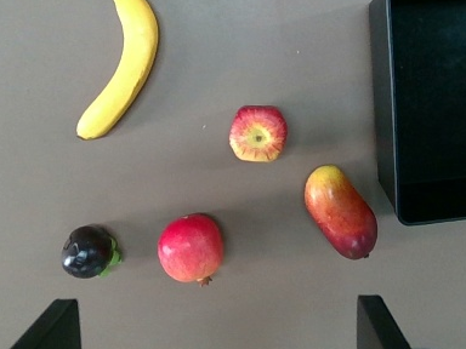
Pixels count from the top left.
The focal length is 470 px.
Prompt: Looking from the camera, on which side of the apple would you fail to find the banana, left or right?
A. left
B. right
Response: B.

Prompt: Assuming the lens faces north, is the banana east or west of the apple?
A. east
B. west
Response: B.

Prompt: To drag a selection box from the center of the banana to the center of the apple in top-origin pixel coordinates, would the y displacement be negative or positive?
A. negative
B. positive
Response: B.

